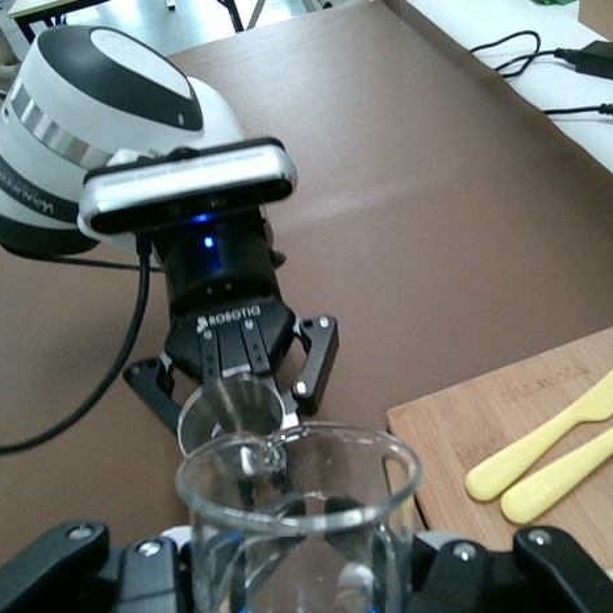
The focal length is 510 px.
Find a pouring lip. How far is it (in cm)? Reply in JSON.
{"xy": [229, 518], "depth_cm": 10.9}
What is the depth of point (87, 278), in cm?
60.2
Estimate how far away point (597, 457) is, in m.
0.324
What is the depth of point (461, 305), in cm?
46.8
